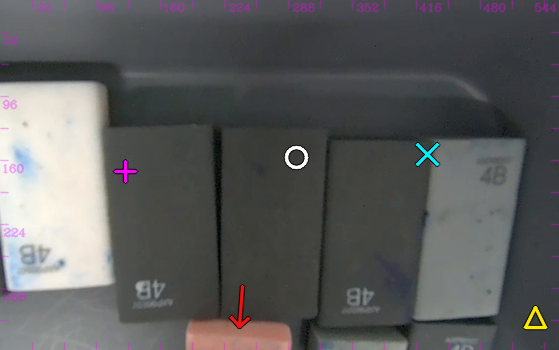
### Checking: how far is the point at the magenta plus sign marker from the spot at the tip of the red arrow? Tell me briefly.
approx 4.3 centimetres

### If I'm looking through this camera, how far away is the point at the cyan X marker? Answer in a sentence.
The depth is 9.2 centimetres.

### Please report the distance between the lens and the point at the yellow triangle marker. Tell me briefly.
9.7 centimetres.

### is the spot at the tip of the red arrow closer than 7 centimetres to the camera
No

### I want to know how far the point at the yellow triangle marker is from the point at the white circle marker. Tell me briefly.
About 7.0 centimetres.

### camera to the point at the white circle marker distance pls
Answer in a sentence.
That's 8.7 centimetres.

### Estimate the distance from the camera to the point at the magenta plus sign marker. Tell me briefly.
Around 8.0 centimetres.

